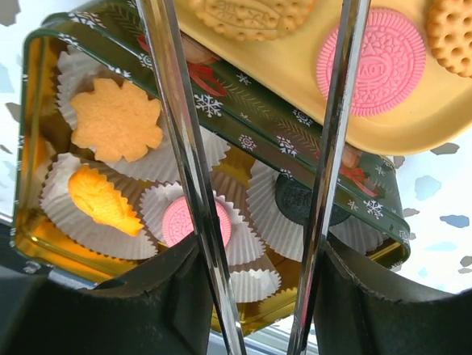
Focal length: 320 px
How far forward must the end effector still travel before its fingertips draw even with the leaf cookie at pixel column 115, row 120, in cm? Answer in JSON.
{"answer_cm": 4}
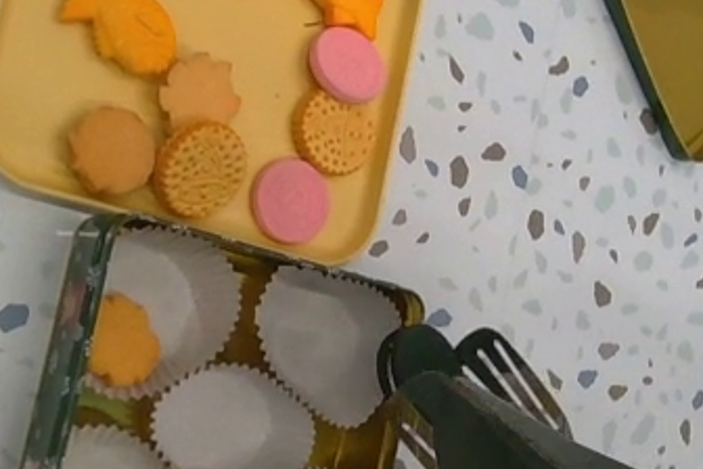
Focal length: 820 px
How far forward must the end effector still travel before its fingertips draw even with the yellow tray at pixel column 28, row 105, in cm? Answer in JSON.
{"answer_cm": 22}
